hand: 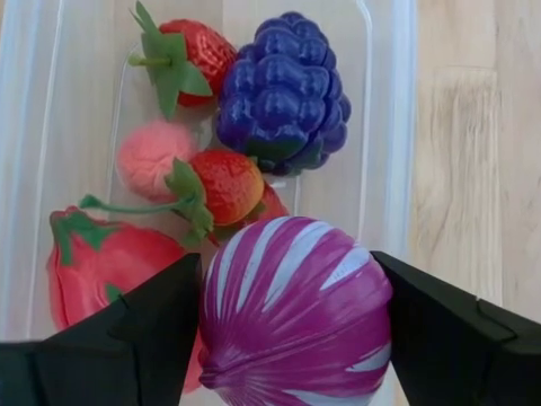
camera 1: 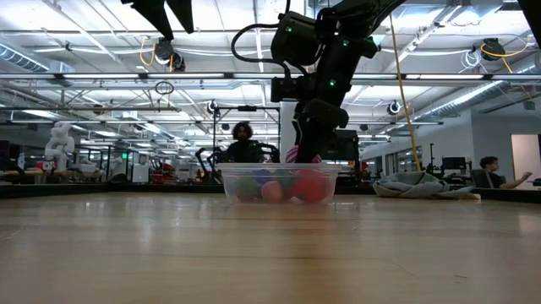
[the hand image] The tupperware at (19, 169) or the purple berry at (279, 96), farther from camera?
The tupperware
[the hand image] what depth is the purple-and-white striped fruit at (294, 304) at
Roughly 7.7 cm
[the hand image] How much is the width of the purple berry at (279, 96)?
Roughly 4.7 cm
